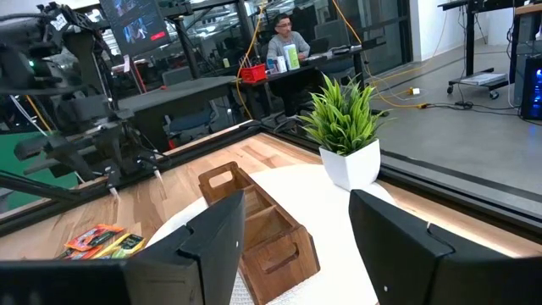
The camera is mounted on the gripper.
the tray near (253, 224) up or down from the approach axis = Down.
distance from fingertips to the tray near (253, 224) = 0.235 m.
